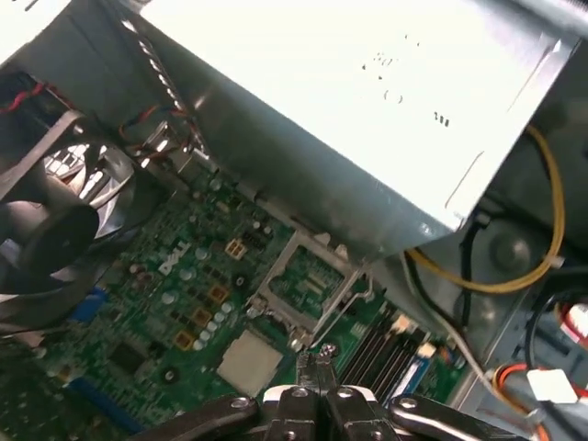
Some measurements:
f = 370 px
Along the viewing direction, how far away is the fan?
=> 14.0 cm
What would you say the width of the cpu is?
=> 3.5 cm
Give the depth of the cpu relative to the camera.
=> 23.2 cm
